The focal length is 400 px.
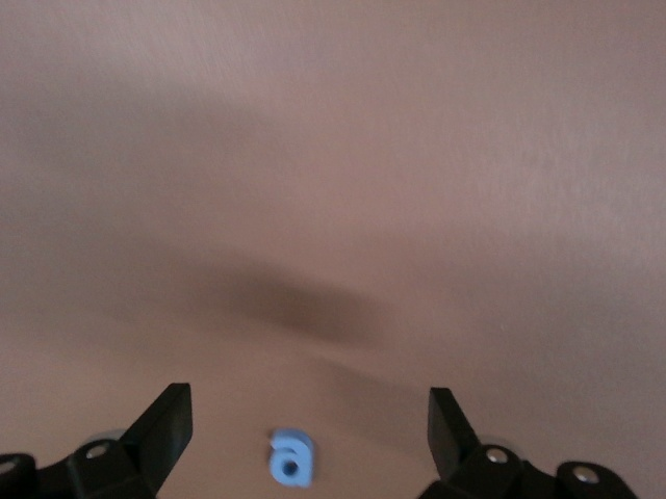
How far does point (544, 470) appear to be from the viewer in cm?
23.2

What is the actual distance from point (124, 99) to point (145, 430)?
156 millimetres

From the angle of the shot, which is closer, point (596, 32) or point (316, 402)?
point (596, 32)

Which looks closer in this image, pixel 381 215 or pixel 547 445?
pixel 381 215

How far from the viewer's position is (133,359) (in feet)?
0.76

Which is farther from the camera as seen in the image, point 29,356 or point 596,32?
point 29,356

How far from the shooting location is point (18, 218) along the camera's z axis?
21.3cm

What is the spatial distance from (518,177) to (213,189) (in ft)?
0.49

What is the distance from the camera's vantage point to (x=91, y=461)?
100mm

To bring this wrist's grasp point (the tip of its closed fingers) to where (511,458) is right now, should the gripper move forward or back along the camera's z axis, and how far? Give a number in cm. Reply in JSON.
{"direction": "back", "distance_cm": 6.2}

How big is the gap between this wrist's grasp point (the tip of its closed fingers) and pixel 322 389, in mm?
65

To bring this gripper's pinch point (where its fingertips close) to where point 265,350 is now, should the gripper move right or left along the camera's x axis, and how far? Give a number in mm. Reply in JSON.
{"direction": "left", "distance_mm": 29}

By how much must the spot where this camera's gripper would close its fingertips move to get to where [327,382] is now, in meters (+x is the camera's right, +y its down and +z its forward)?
(0.005, 0.010, 0.062)

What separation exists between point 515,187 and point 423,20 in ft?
0.29

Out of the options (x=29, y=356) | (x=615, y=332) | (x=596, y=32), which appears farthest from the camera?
(x=29, y=356)

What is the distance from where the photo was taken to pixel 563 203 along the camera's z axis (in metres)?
0.19

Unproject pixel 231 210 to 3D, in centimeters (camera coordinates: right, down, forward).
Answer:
(-5.3, -2.2, 20.5)

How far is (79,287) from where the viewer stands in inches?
8.69

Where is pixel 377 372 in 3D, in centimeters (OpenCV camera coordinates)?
(2.3, 6.6, 22.3)

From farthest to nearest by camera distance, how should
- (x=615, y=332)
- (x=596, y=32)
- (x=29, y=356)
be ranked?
(x=29, y=356) → (x=615, y=332) → (x=596, y=32)

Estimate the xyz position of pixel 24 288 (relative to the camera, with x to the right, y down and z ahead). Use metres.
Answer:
(-0.174, 0.019, 0.223)

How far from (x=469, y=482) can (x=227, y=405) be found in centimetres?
17.5

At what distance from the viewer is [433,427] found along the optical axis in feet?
0.47

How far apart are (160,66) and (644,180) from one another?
23.5cm

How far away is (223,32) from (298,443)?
21.9 cm

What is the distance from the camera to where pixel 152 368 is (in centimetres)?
23.1

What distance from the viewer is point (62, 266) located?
21.8 centimetres
